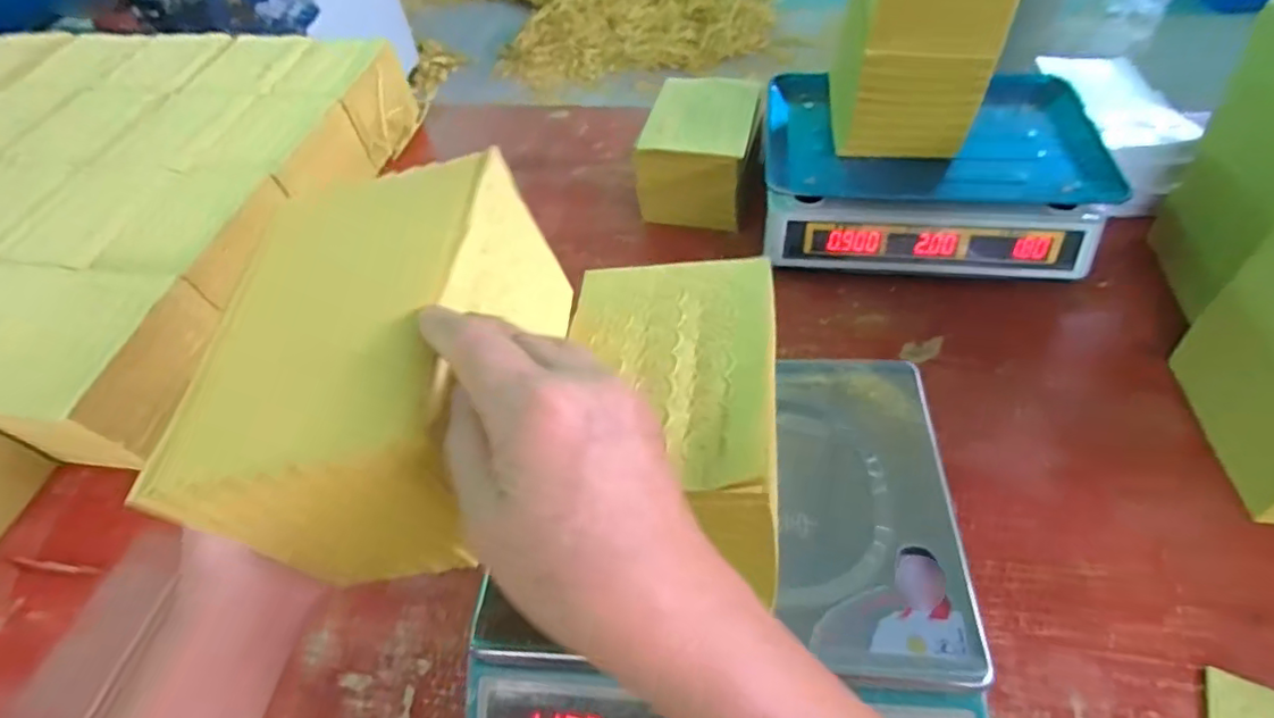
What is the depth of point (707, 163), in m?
0.714
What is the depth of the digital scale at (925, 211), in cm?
71.7
